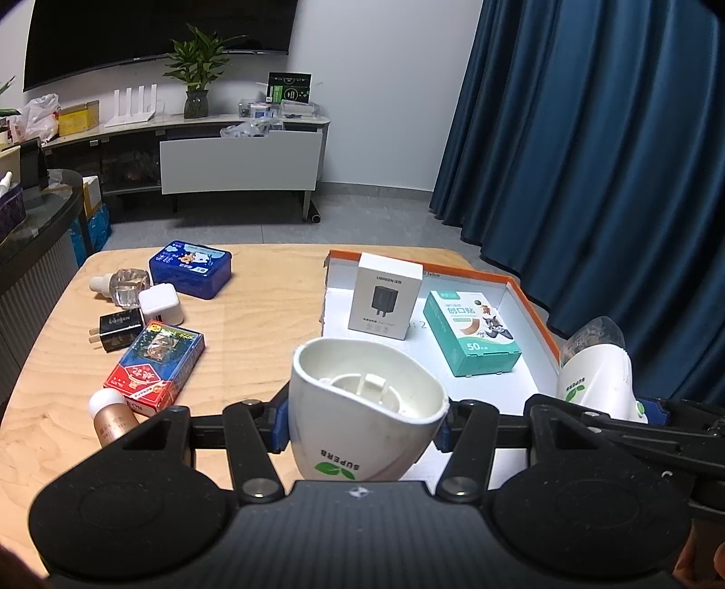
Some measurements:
what's the real distance the black charger at pixel (x=118, y=330) to the blue tin at pixel (x=190, y=269)
(Unit: m) Leave out the unit.

0.106

Camera-to-white charger box at pixel (x=385, y=296) range, in m? Leave out the unit.

0.309

Range to the black charger at pixel (x=118, y=330), in m? Leave out the unit.

0.255

I'd like the distance from the camera to the blue tin at pixel (x=190, y=269). (Unit: m) Leave out the unit.

0.329

How far does the camera sit from the red card pack at pixel (x=154, y=363), in m? Leave out the unit.

0.239

Which of these is closer to the viewer: the copper bottle at pixel (x=110, y=414) or the white cube plug at pixel (x=161, y=303)?

copper bottle

Tell me the distance from the viewpoint to the teal plaster box at pixel (x=471, y=330). (Unit: m) Leave out the unit.

0.321

